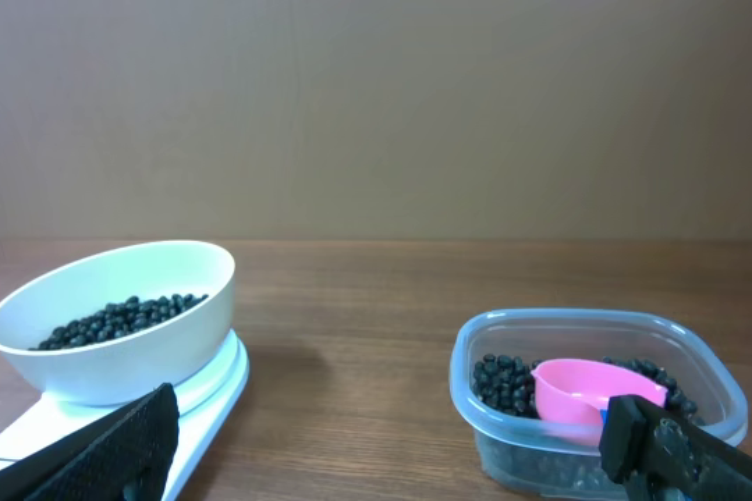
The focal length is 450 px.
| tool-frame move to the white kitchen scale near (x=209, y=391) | 0.141m left, 0.164m down, 0.187m forward |
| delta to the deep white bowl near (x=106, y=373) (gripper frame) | 0.187m left, 0.120m down, 0.154m forward |
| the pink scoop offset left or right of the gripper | 0.118m right |
